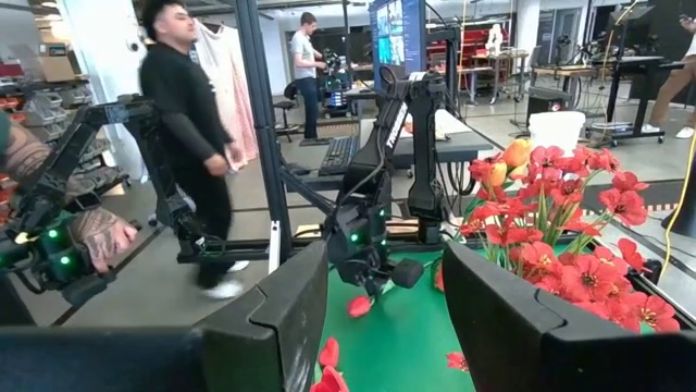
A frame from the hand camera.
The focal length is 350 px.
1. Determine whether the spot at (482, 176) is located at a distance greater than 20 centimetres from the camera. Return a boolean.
true
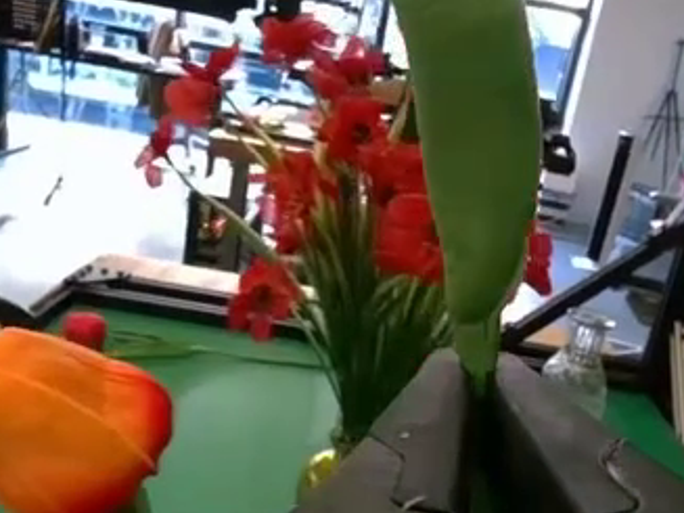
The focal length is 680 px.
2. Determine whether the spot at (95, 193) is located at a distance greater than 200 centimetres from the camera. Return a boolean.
true
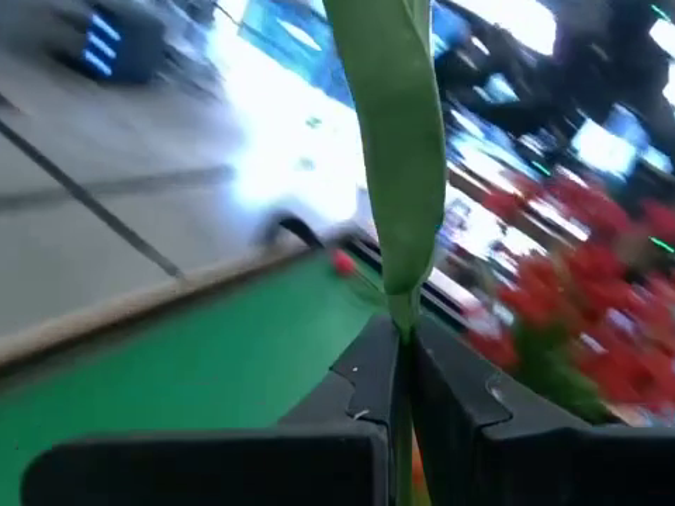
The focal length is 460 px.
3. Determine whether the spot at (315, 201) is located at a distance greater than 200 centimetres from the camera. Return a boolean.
true
